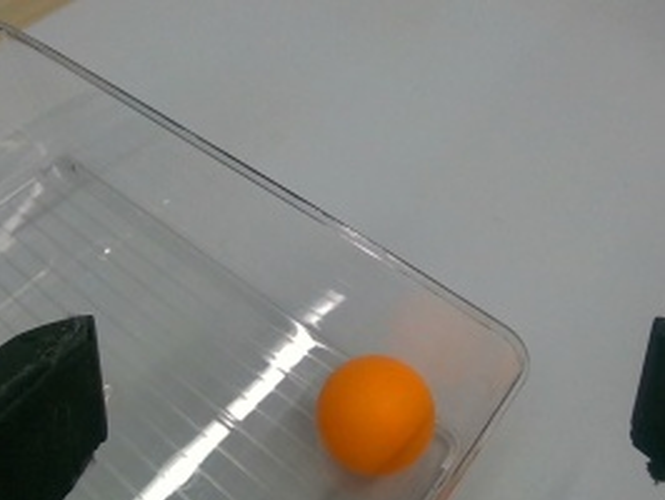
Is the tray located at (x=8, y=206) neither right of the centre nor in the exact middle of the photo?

yes

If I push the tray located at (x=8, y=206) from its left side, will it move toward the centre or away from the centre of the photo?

toward the centre

